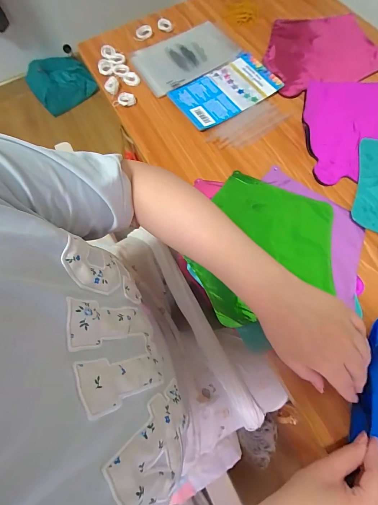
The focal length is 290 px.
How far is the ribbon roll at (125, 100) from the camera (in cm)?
55.1
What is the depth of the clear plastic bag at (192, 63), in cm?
58.2
